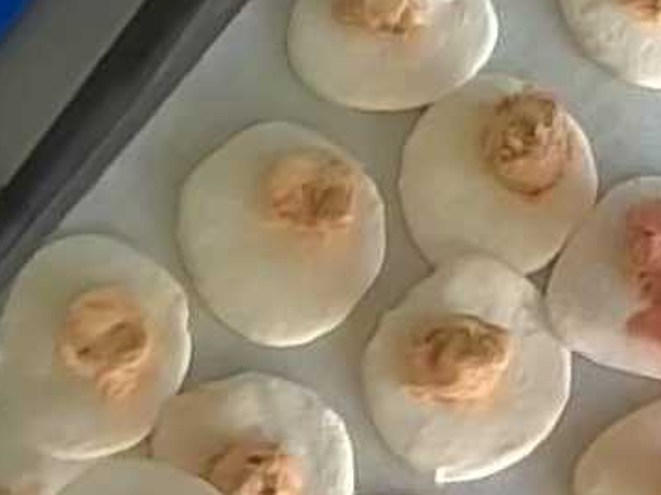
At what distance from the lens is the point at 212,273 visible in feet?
1.631

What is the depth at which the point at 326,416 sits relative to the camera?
1.589ft

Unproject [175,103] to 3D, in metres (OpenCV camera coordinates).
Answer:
(-0.073, -0.068, 0.498)

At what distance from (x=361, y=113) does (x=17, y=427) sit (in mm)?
213

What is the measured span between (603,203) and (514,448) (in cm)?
12.1

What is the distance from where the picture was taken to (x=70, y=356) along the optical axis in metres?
0.457

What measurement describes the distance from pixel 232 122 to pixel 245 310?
0.089 meters

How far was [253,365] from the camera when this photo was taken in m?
0.493

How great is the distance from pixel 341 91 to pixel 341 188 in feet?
0.192

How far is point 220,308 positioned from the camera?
0.495 metres

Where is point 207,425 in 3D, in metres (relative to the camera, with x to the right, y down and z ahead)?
(-0.056, 0.079, 0.482)

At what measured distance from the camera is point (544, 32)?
521 mm

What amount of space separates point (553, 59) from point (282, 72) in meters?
0.132

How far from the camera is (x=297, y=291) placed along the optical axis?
499 mm

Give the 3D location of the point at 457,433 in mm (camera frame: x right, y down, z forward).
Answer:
(56, 82, 482)

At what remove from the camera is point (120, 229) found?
0.489 metres

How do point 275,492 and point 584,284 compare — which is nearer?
point 275,492

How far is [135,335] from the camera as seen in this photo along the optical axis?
1.526 ft

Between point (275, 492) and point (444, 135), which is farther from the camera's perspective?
point (444, 135)

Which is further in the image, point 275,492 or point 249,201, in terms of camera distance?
point 249,201

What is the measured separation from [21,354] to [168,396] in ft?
0.224
